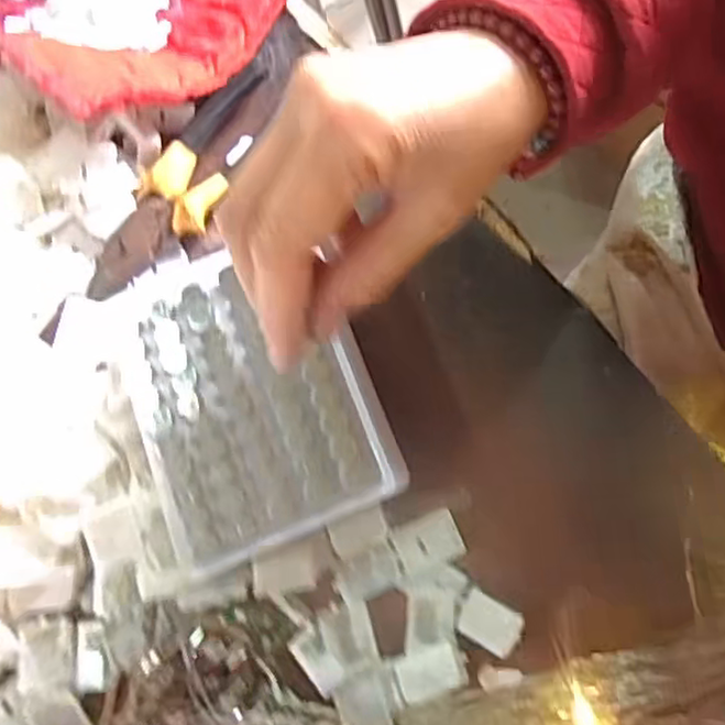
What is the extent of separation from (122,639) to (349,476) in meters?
0.126

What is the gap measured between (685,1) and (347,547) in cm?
26.0

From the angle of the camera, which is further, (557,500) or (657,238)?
(657,238)

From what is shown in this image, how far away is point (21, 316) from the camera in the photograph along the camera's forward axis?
0.370 metres

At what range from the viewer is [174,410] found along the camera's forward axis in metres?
0.328

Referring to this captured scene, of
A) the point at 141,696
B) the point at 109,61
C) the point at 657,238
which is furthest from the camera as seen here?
the point at 657,238

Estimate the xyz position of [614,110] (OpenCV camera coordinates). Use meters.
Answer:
(0.095, -0.094, 0.244)

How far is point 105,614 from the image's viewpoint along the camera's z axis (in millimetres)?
340

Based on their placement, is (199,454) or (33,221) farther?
(33,221)

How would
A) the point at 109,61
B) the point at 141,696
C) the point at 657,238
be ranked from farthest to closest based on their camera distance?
the point at 657,238
the point at 109,61
the point at 141,696

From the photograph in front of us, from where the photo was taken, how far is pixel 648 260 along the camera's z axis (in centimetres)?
41.6

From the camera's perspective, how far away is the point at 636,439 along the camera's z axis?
1.033ft

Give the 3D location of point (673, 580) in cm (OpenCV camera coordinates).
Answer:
(13.3, 9.0, 29.7)

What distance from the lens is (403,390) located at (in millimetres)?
325

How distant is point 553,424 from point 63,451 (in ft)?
0.727

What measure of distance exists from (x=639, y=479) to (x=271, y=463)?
6.36 inches

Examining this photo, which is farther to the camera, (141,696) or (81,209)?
(81,209)

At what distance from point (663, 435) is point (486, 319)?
0.315ft

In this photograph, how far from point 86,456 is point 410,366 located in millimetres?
151

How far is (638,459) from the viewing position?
313mm

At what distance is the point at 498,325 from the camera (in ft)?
1.082

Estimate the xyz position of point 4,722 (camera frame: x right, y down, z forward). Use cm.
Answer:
(-14.4, 14.6, 34.0)

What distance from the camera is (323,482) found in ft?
1.009
